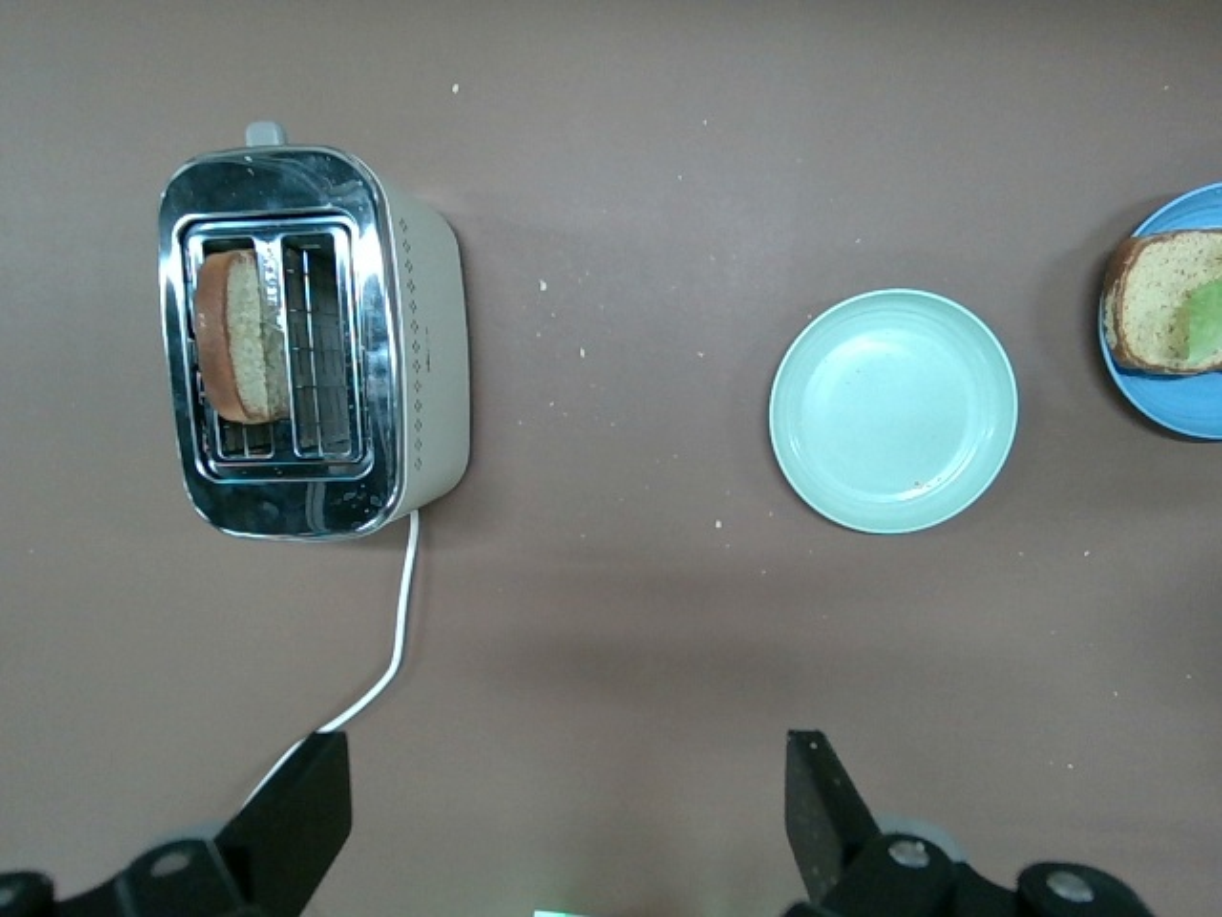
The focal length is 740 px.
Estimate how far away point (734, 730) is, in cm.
66.2
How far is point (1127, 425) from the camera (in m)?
0.608
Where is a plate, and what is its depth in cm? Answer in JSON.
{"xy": [892, 409], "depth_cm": 61.0}
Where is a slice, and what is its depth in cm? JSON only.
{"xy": [239, 339], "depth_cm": 42.9}
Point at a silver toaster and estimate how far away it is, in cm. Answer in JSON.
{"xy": [358, 262], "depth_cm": 45.2}
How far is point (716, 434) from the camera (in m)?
0.631
